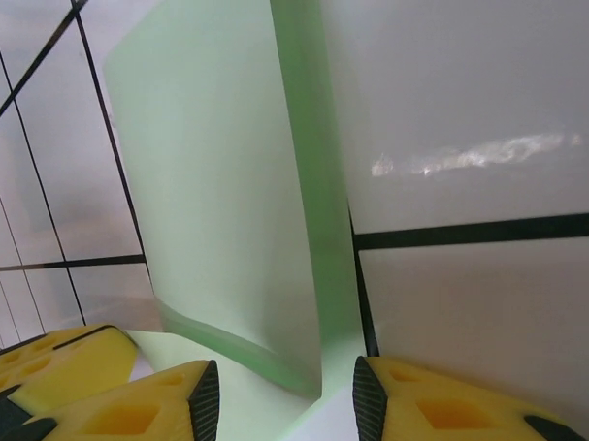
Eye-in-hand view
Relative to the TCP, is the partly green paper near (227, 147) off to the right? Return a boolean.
False
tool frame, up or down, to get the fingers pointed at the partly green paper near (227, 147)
Up
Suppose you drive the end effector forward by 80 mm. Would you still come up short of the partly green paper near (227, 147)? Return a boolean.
False
